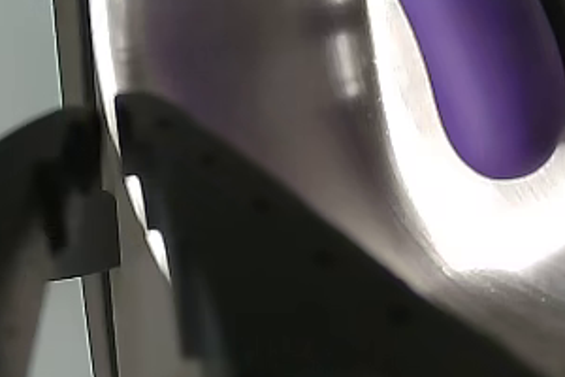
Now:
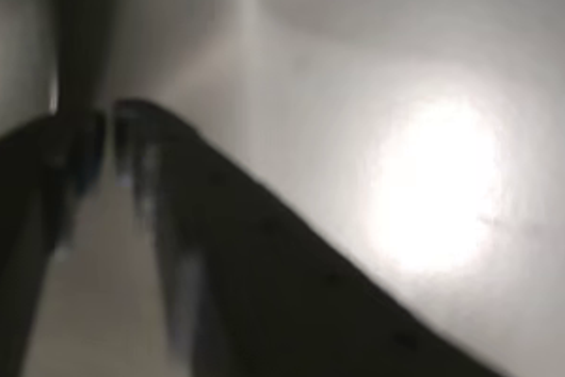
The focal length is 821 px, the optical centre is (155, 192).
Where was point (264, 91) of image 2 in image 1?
out of view
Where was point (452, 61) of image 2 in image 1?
out of view
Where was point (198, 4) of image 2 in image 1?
out of view
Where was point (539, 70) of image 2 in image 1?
out of view
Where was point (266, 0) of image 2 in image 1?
out of view
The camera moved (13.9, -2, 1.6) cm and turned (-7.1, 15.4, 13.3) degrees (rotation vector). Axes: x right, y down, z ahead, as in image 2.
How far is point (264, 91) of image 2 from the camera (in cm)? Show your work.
In image 1: out of view, so can't triangulate
Depth by eye ≈ 15.6 cm
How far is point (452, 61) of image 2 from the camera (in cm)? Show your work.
In image 1: out of view, so can't triangulate
Depth by eye ≈ 12.8 cm
